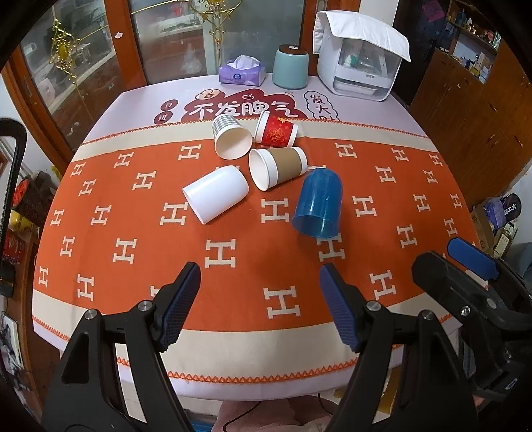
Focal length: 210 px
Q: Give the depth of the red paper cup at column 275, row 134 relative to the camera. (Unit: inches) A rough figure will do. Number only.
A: 15
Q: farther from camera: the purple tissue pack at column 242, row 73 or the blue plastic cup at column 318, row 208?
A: purple tissue pack
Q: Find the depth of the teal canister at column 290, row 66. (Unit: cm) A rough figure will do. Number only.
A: 50
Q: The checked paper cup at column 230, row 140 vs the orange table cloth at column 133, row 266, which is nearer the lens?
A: orange table cloth
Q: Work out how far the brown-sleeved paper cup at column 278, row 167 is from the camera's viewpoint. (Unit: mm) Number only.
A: 321
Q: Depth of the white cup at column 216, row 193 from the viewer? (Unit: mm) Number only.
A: 301
